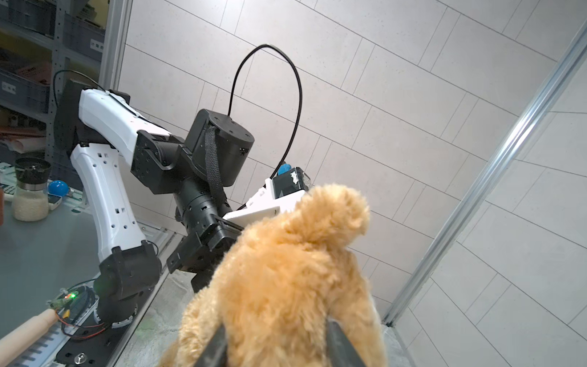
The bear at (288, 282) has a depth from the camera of 8.4 cm.
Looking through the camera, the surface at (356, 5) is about 63.9 cm away.
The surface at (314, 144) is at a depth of 71.0 cm.
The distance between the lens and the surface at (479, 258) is 69.1 cm.
